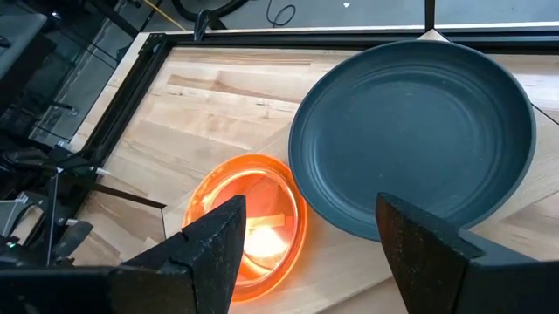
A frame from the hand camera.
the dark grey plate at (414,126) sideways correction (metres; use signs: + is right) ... 0.11
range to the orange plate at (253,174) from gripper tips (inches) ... 9
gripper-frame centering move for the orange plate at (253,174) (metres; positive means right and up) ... -0.05, -0.08
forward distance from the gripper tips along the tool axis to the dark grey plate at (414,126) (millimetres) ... 161
